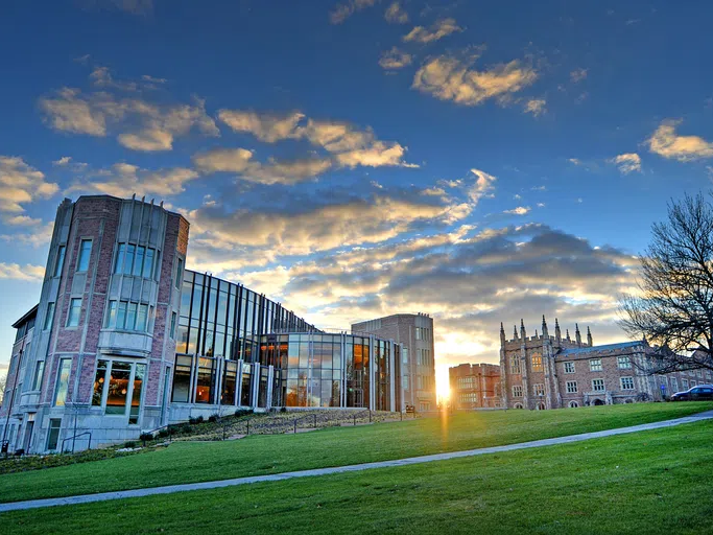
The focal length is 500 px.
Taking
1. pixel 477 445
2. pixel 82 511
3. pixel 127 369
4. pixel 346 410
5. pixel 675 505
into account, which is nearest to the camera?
pixel 675 505

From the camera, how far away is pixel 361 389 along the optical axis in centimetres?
6235

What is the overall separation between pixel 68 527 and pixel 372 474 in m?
7.01

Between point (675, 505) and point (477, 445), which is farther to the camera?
point (477, 445)

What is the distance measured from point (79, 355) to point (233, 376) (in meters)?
19.9

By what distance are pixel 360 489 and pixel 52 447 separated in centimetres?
3057

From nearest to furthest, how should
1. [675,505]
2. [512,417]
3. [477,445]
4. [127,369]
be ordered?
1. [675,505]
2. [477,445]
3. [512,417]
4. [127,369]

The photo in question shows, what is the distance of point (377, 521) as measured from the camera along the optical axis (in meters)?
8.05

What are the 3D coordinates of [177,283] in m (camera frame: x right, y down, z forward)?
(-14.86, 1.36, 41.30)

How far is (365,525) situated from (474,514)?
1792 mm

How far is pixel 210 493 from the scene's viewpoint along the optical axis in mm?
11903

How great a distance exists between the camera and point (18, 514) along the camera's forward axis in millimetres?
10662

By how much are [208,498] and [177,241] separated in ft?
107

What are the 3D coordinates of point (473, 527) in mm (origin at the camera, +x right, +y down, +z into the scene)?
(1734, 3856, 7434)

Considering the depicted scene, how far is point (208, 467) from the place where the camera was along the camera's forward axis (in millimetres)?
16726

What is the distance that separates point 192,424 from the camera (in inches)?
1613

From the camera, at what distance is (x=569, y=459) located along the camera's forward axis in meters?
13.2

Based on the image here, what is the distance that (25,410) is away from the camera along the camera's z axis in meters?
35.5

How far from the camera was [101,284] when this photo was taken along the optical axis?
36273 millimetres

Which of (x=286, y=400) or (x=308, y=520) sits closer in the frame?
(x=308, y=520)

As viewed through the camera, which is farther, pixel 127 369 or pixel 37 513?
pixel 127 369

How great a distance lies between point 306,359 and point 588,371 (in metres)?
41.9

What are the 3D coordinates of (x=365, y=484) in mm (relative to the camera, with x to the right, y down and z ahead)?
(216, 5083, 11698)
